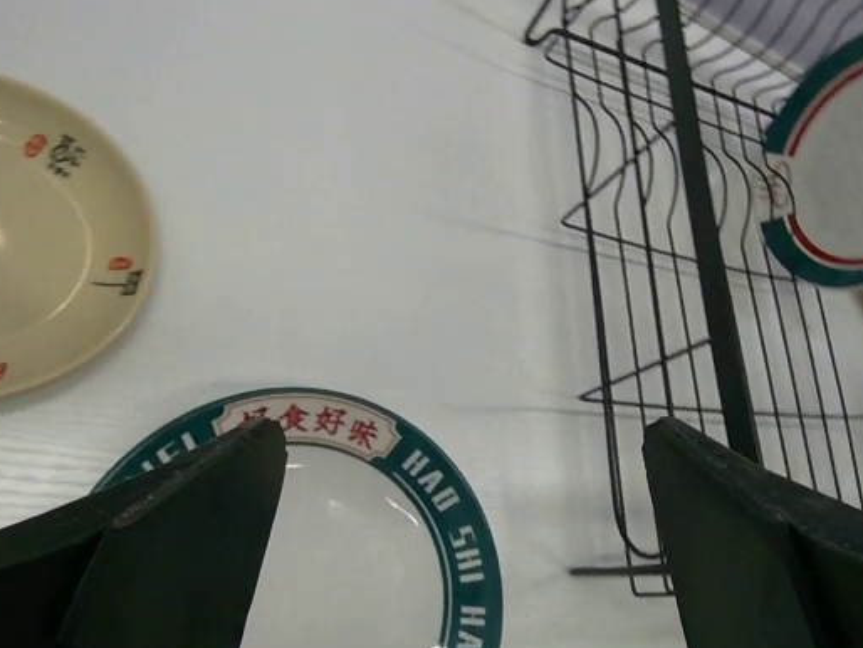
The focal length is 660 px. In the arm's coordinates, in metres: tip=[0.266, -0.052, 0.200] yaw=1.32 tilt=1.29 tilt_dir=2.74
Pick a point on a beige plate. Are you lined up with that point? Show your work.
Beige plate: at (51, 214)
Spot straight below the gripper: (279, 522)
Gap right in the picture ≈ -0.119 m
Gap up in the picture ≈ 0.130 m
Picture right, in the arm's axes = (cos(yaw), sin(yaw)) = (cos(1.32), sin(1.32)) = (0.248, 0.969)
Picture up, in the arm's axes = (-sin(yaw), cos(yaw)) = (-0.969, 0.248)
Move = gap right · picture right + gap up · picture up = -0.119 · (0.248, 0.969) + 0.130 · (-0.969, 0.248) = (-0.155, -0.083) m
Goal = tip + move = (0.266, -0.052) + (-0.155, -0.083) = (0.111, -0.135) m
Distance to move = √((-0.155)² + (-0.083)²) = 0.176 m
Lined up (within 0.02 m)? 0.176 ≥ 0.02, so no
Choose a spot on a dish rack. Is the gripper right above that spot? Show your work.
Dish rack: at (677, 64)
Spot straight below the gripper: (279, 522)
Gap right in the picture ≈ 0.137 m
Gap up in the picture ≈ 0.212 m
Picture right, in the arm's axes = (cos(yaw), sin(yaw)) = (cos(1.32), sin(1.32)) = (0.248, 0.969)
Picture up, in the arm's axes = (-sin(yaw), cos(yaw)) = (-0.969, 0.248)
Move = gap right · picture right + gap up · picture up = 0.137 · (0.248, 0.969) + 0.212 · (-0.969, 0.248) = (-0.171, 0.185) m
Goal = tip + move = (0.266, -0.052) + (-0.171, 0.185) = (0.095, 0.133) m
Distance to move = √((-0.171)² + 0.185²) = 0.252 m
Lined up (within 0.02 m)? 0.252 ≥ 0.02, so no
